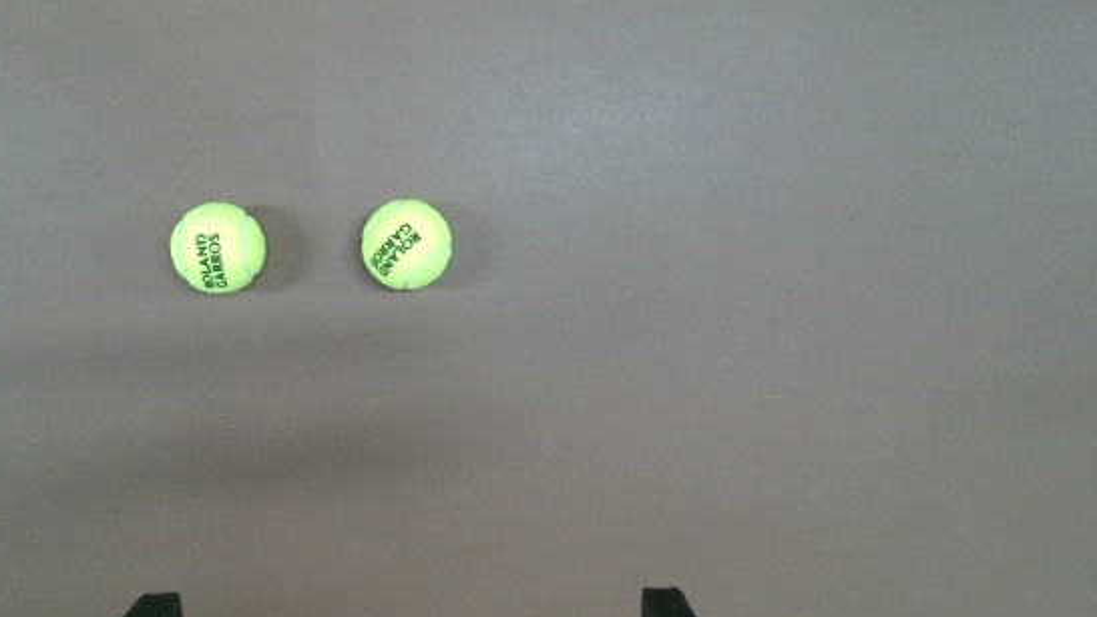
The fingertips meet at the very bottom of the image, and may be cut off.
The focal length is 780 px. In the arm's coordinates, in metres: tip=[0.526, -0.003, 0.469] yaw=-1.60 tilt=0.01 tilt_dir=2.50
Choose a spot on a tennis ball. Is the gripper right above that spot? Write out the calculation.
Tennis ball: pixel (404, 236)
Spot straight below the gripper: (450, 320)
Offset right in the picture ≈ -0.030 m
Offset up in the picture ≈ 0.070 m
Picture right, in the arm's axes = (cos(yaw), sin(yaw)) = (cos(-1.60), sin(-1.60)) = (-0.029, -1.000)
Picture up, in the arm's axes = (-sin(yaw), cos(yaw)) = (1.000, -0.029)
Move = offset right × picture right + offset up × picture up = -0.030 × (-0.029, -1.000) + 0.070 × (1.000, -0.029) = (0.071, 0.028) m
Goal = tip + move = (0.526, -0.003) + (0.071, 0.028) = (0.597, 0.025) m
Length of the move = √(0.071² + 0.028²) = 0.076 m
Lined up (within 0.02 m)? 0.076 ≥ 0.02, so no
